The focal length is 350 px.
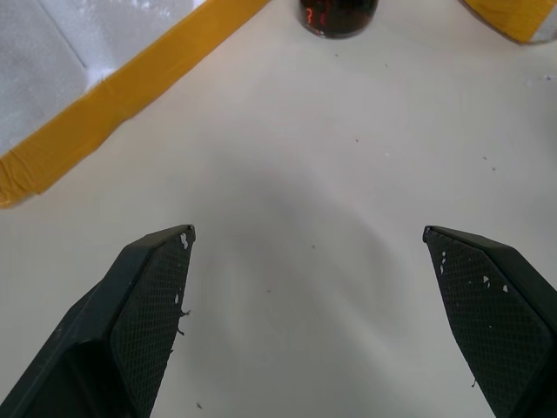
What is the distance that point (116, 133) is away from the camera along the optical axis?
0.693ft

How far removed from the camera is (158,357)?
74 mm

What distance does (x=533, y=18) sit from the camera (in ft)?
0.69

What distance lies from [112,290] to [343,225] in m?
0.13

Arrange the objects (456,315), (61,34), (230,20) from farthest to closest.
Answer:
(230,20), (61,34), (456,315)

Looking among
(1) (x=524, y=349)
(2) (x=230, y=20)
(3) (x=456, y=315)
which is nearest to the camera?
(1) (x=524, y=349)

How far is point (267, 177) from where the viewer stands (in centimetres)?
18.7

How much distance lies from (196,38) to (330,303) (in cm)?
18.4

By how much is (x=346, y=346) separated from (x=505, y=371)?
86 mm

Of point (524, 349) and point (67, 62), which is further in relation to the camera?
point (67, 62)

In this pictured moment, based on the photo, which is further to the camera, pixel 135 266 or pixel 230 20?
pixel 230 20

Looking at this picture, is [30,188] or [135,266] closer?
[135,266]

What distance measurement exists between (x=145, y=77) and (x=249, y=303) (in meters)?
0.15

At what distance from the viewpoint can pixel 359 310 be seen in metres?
0.15

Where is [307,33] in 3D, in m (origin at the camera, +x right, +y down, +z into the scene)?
(0.021, -0.124, 0.238)

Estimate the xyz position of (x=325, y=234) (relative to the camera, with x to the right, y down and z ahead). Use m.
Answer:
(0.024, 0.012, 0.172)

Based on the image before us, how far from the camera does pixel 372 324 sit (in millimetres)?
151

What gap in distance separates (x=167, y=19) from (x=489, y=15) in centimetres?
21.2

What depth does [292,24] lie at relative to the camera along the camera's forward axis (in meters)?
0.24

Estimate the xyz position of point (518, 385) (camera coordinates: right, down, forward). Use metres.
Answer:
(0.045, 0.033, 0.063)

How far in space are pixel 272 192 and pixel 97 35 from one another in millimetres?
126

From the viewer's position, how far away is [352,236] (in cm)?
17.1

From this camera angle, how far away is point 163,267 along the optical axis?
7.8cm
